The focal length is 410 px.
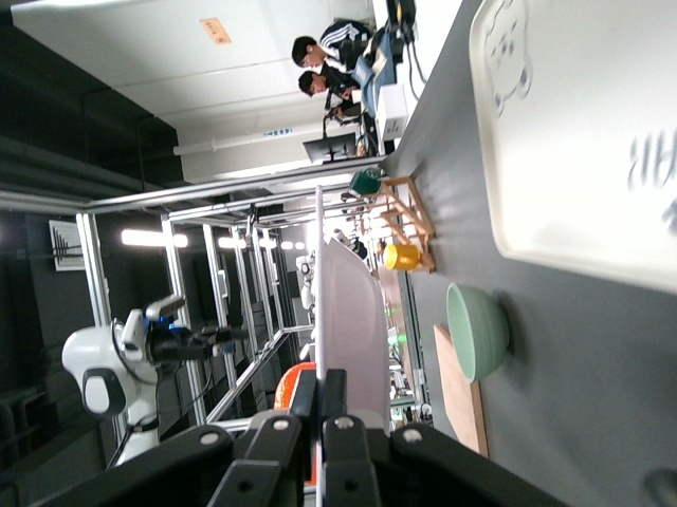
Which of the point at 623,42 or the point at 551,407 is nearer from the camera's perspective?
the point at 623,42

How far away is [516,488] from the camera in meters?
0.09

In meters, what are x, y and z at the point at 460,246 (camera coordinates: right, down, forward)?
(0.204, -0.014, 0.705)

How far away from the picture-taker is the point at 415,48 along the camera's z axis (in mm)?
869

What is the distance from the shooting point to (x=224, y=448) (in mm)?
108

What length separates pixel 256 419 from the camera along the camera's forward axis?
13.0cm

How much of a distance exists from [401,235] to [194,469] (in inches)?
41.02

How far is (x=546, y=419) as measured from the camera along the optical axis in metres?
0.44

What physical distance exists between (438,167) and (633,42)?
0.56 metres

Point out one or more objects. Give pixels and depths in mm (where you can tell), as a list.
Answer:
- plate (353, 329): 175 mm
- orange (290, 386)

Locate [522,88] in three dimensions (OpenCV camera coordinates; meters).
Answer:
(0.166, -0.155, 0.376)

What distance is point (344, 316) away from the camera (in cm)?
17.6

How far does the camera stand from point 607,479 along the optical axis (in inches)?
13.13

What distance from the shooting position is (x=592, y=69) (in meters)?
0.27

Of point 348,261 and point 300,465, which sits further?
point 348,261

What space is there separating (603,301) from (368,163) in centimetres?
124.2

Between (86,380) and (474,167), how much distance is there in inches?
30.54

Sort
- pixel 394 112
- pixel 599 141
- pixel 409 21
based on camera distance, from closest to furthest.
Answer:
1. pixel 599 141
2. pixel 409 21
3. pixel 394 112
